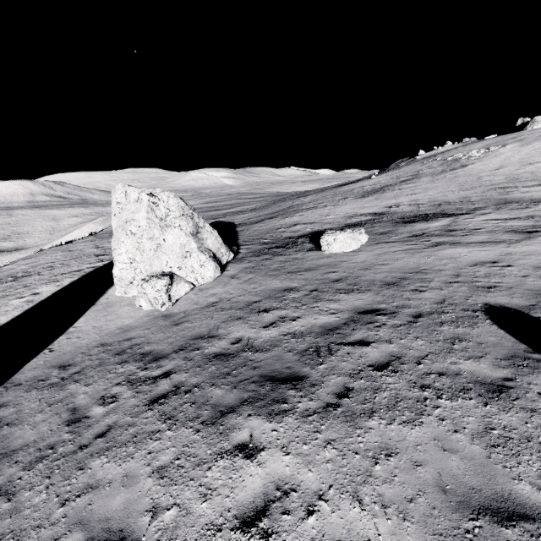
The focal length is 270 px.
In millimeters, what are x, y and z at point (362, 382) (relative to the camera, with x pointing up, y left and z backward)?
(-2572, -2106, -6211)

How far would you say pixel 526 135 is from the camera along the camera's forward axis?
4312cm

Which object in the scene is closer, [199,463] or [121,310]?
[199,463]

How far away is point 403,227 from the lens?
19188mm

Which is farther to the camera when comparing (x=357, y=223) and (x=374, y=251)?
(x=357, y=223)

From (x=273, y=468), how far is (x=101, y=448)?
4228 millimetres

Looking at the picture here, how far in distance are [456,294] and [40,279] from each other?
107 feet

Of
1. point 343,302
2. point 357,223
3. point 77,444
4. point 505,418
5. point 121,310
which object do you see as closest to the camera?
point 505,418

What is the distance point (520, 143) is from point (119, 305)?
5628 centimetres

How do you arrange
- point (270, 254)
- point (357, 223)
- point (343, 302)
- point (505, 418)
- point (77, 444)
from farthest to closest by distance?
point (357, 223) → point (270, 254) → point (343, 302) → point (77, 444) → point (505, 418)

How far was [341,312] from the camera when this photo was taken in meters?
9.51

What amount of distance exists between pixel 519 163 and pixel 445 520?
145 ft

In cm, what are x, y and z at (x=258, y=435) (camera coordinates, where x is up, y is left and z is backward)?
(-324, 24, -531)

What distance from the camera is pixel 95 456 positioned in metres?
6.01

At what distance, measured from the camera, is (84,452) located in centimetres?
623

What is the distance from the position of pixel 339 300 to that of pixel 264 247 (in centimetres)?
1105

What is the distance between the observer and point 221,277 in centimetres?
1569

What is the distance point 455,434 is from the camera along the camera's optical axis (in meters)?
4.79

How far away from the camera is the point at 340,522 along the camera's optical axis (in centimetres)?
387

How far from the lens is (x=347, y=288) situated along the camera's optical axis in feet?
36.6

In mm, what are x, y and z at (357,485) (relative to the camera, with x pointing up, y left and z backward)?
(-3374, -1359, -4242)

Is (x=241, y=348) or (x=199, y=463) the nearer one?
(x=199, y=463)

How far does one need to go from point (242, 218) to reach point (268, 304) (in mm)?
34602
